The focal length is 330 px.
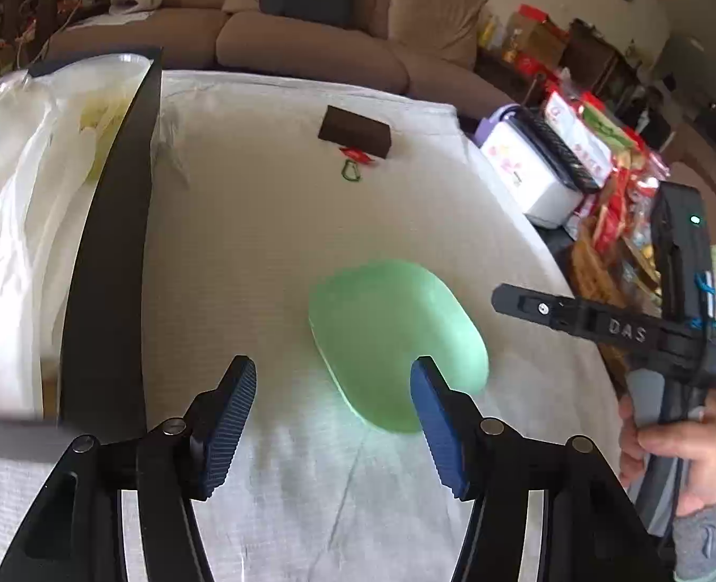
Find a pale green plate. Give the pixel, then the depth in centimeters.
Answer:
[387,340], 25.0 centimeters

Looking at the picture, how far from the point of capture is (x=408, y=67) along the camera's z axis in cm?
94.9

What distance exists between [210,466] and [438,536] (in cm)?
18.6

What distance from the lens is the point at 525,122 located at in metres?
0.433

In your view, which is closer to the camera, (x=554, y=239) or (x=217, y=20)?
(x=554, y=239)

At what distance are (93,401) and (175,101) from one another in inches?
16.77

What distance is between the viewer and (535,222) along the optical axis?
1.503 ft

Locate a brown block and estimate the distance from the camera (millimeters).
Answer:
(354, 131), 392 millimeters

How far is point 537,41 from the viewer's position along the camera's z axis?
1.356m

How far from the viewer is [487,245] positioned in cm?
38.2

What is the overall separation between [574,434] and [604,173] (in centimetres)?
37.6

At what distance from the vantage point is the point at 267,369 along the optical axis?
0.667 feet

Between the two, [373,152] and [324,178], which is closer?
[324,178]

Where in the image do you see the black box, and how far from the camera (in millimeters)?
(112, 255), 125 millimeters

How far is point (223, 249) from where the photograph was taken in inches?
9.66

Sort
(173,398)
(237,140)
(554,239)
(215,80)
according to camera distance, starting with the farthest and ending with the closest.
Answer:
(554,239) → (215,80) → (237,140) → (173,398)

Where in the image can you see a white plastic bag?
(0, 234)

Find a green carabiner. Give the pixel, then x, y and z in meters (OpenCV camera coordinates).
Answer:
(351, 170), at (-0.006, -0.143, 0.372)

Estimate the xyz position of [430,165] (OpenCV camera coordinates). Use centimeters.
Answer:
(11.0, -18.3, 45.1)

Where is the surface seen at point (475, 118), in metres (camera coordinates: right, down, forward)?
(0.480, -0.677, 1.115)

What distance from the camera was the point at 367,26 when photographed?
112.2 centimetres

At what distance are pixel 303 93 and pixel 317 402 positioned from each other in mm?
460
